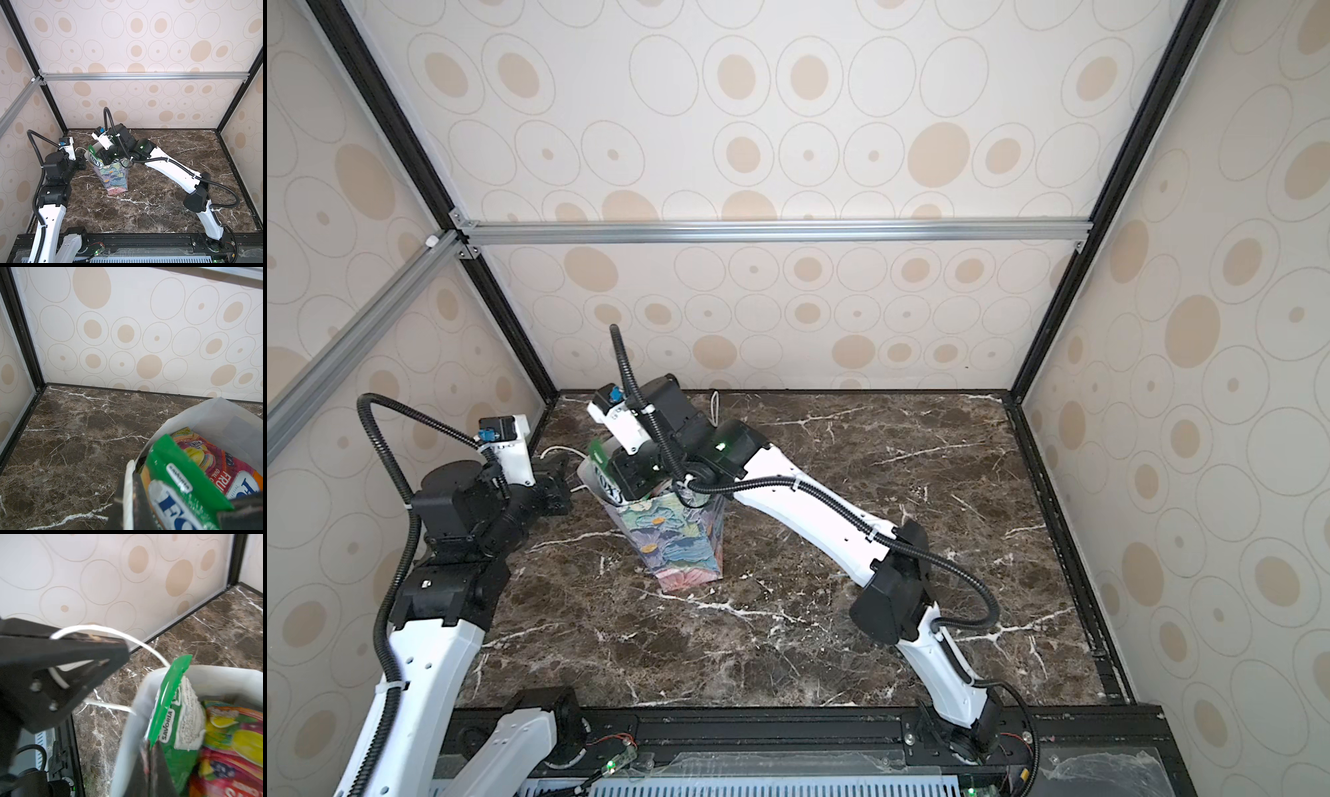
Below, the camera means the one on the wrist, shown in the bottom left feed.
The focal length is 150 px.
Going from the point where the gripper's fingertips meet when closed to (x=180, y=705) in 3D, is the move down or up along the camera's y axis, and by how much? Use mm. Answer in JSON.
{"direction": "up", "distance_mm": 19}

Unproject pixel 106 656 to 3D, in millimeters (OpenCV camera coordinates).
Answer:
(-17, -6, 110)

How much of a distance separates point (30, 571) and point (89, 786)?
1.554ft

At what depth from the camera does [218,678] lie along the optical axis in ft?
0.473

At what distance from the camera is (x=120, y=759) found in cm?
12.6

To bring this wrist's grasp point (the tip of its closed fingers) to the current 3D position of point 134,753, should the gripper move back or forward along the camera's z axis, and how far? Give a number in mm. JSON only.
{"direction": "forward", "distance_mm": 43}

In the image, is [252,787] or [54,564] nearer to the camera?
[252,787]

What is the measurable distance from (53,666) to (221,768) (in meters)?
0.169

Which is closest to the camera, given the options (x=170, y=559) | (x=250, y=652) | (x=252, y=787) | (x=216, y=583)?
(x=252, y=787)

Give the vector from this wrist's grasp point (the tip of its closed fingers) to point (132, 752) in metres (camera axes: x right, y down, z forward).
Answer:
(-0.010, 0.024, 0.040)

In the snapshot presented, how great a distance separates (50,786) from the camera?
0.327 meters

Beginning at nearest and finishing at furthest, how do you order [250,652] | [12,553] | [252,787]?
[252,787], [12,553], [250,652]

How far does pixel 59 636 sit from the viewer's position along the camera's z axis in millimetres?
101

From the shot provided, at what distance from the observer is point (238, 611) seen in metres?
0.430

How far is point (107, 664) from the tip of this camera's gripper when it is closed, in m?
0.063

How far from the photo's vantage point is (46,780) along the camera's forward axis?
12.54 inches

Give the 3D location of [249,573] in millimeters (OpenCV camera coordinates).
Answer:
(407, -298, 454)

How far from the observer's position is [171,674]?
0.106 m

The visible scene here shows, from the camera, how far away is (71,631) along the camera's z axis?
0.102 meters

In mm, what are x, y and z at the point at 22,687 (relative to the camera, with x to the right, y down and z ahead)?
(-60, 12, 92)

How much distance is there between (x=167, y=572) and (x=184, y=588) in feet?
0.315

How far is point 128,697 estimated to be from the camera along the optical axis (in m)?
0.449

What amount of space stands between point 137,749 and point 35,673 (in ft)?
0.335

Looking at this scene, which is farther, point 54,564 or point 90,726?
point 90,726

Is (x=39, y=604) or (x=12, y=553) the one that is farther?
(x=39, y=604)

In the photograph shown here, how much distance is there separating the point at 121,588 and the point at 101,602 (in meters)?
0.069

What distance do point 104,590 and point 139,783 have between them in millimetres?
425
